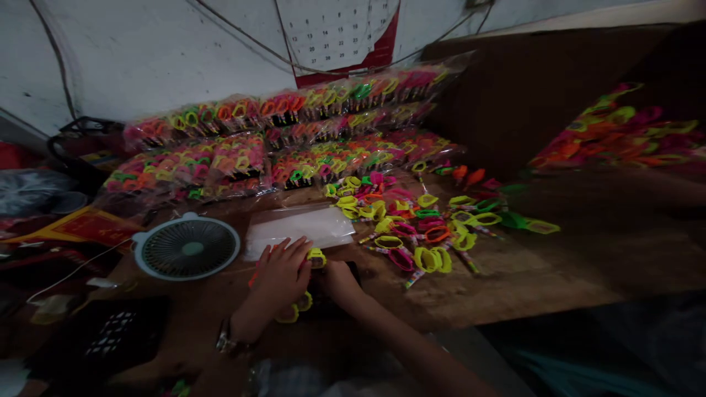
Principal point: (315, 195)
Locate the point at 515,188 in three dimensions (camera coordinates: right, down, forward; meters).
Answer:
(0.551, -0.027, 0.472)

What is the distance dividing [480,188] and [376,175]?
286 millimetres

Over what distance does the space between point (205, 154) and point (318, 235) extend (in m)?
0.45

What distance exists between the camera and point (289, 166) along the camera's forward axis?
592 mm

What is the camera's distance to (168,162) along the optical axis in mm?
498

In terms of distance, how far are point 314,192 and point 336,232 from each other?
8.73 inches

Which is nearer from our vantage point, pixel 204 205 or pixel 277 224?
pixel 277 224

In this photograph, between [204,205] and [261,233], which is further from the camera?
[204,205]

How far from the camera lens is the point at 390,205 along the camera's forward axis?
468 millimetres

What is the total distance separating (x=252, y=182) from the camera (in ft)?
1.84

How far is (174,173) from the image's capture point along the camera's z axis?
1.494 feet

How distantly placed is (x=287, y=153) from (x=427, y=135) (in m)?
0.51

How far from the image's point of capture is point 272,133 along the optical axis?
0.64m

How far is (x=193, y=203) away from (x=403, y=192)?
67.9 centimetres

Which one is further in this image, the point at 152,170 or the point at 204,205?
the point at 204,205

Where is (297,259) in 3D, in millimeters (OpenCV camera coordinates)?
(-30, 139, 280)

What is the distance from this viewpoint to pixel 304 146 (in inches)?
26.50

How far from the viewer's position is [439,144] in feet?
1.84

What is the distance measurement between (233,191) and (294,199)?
0.685ft

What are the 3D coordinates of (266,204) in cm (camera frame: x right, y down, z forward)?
(-15.9, 3.6, 55.7)

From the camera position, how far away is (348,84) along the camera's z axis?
1.751ft
